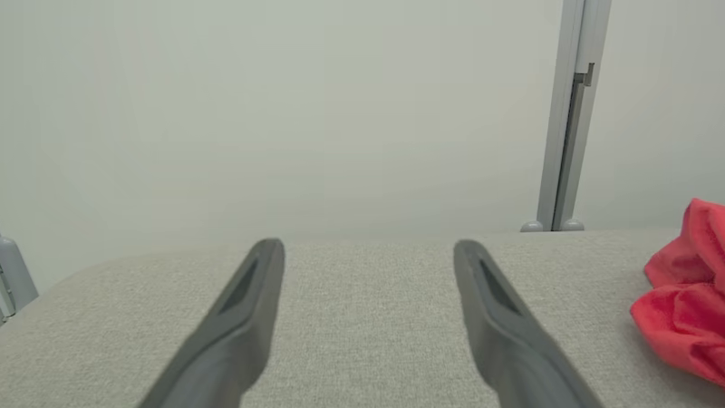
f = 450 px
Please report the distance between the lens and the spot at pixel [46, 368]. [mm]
317 mm
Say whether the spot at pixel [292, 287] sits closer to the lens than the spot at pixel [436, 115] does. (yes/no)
Yes
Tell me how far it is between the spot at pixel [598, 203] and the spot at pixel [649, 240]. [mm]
339 mm
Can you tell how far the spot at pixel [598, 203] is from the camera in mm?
742 mm
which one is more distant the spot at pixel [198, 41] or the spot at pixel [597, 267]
The spot at pixel [198, 41]
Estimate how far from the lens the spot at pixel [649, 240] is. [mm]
427 mm
